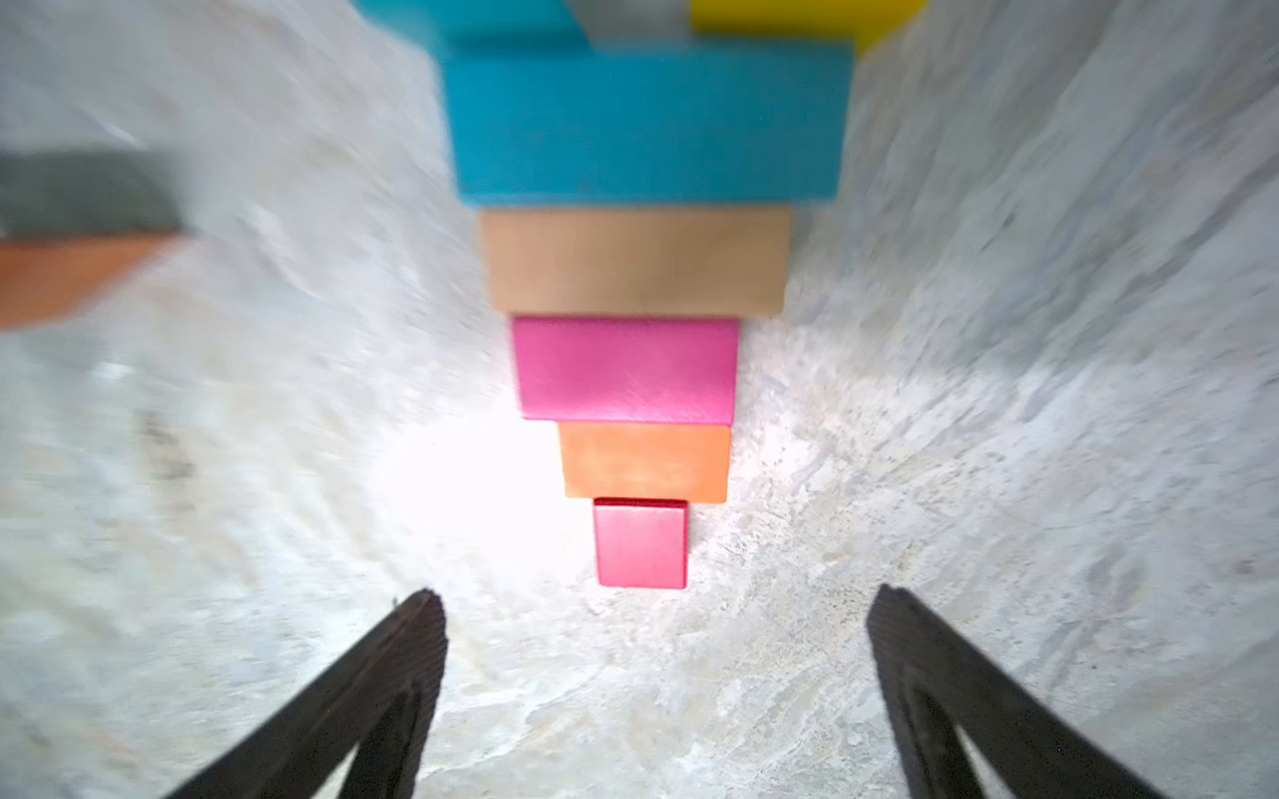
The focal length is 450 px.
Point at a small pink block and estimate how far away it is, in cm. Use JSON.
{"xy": [597, 370], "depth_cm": 11.6}
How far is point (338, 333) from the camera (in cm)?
13.0
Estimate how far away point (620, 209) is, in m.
0.10
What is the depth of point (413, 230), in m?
0.12
